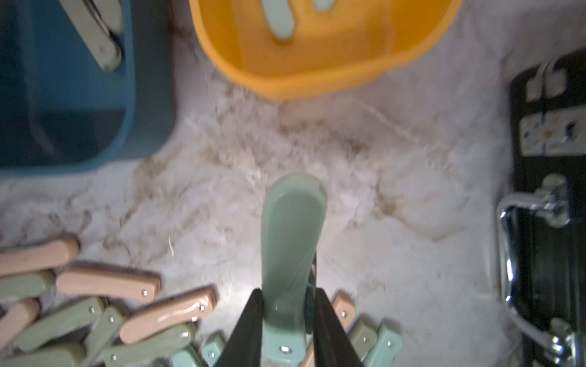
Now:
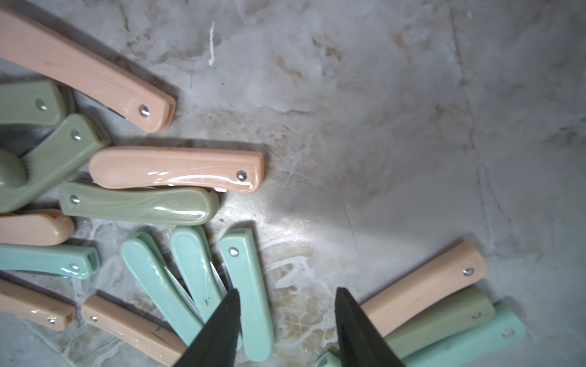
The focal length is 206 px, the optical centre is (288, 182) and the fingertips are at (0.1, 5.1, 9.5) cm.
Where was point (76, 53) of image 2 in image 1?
[106, 278]
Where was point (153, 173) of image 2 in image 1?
[155, 324]
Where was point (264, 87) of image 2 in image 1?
[201, 256]
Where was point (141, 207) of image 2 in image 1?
[152, 347]
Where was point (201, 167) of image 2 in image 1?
[180, 310]
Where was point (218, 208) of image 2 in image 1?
[196, 330]
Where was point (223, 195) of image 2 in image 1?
[197, 321]
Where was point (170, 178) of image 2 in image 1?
[165, 323]
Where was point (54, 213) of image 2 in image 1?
out of view
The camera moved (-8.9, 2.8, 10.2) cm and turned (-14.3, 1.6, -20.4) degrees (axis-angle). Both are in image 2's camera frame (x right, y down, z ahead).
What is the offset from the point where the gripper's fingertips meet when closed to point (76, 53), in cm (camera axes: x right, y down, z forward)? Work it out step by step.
Same point in image 1: (106, 278)
Lens distortion: small, but non-square pixels can throw off triangulation
Depth by eye ≈ 9.9 cm
Right of the camera ≈ -10.3 cm
Down from the camera ≈ -5.8 cm
From the fingertips = (right, down, depth) − fingertips = (-10.3, -5.8, 9.9) − (0.1, 5.1, 9.5) = (-10.4, -10.9, 0.4) cm
Between the fingers? no
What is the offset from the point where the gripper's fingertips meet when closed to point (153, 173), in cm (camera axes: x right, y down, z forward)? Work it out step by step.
Same point in image 1: (155, 324)
Lens distortion: small, but non-square pixels can throw off triangulation
Depth by eye ≈ 11.3 cm
Right of the camera = (x − centre x) × depth ÷ focal length = (153 − 288) × 11.3 ÷ 206 = -7.4 cm
Down from the camera = (y − centre y) × depth ÷ focal length = (173 − 182) × 11.3 ÷ 206 = -0.5 cm
From the fingertips = (right, down, depth) − fingertips = (-7.4, -0.5, 11.3) − (0.1, 5.1, 9.5) = (-7.5, -5.6, 1.8) cm
Between the fingers? no
